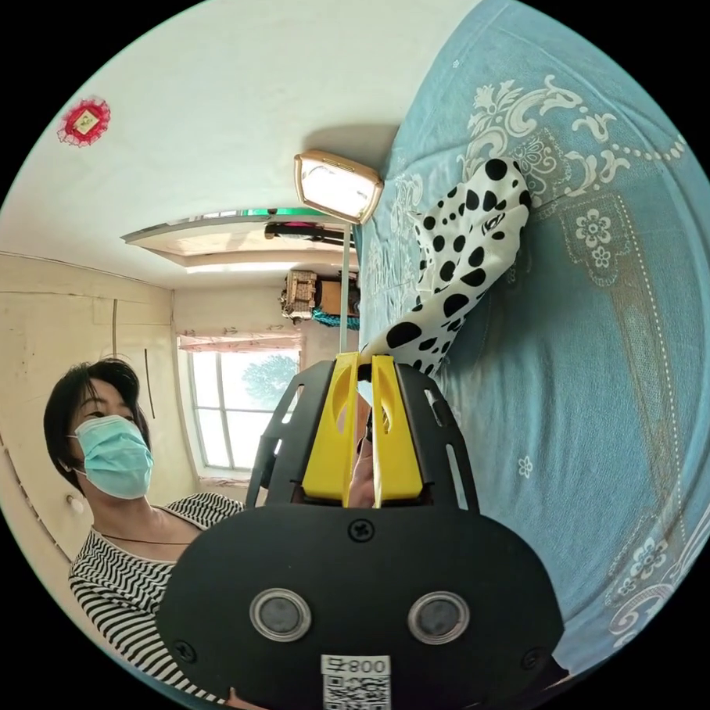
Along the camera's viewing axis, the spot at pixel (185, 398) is thirteen feet out.
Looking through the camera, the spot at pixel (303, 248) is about eight feet away.
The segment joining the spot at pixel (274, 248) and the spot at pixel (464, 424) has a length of nine feet.
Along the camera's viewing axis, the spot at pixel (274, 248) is eight feet out.
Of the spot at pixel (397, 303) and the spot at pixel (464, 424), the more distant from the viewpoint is the spot at pixel (397, 303).
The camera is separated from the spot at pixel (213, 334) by twelve feet.
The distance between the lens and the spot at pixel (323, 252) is eight feet.
